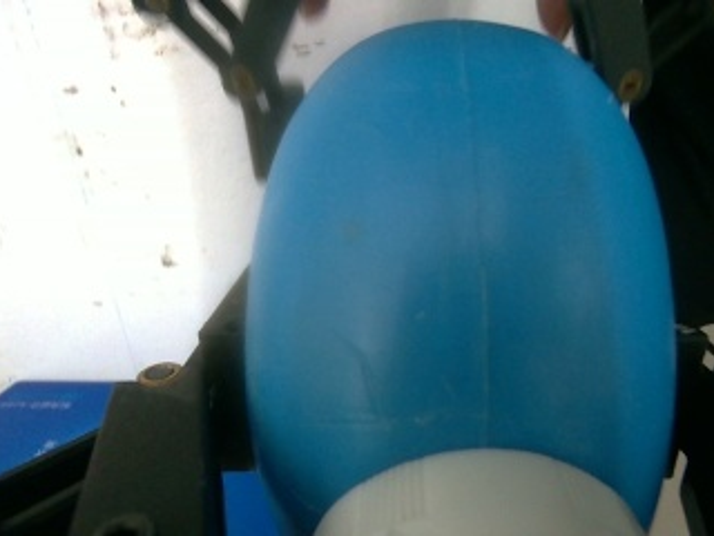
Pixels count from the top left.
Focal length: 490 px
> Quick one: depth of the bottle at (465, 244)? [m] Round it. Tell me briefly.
The camera is 0.07 m from the bottle at (465, 244).
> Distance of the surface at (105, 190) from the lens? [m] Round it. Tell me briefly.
The camera is 0.28 m from the surface at (105, 190).
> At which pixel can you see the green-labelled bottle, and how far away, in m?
I can't see the green-labelled bottle here.
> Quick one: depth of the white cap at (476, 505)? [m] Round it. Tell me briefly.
0.05 m.
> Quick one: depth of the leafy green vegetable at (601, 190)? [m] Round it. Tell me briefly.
I don't see the leafy green vegetable anywhere in the frame.
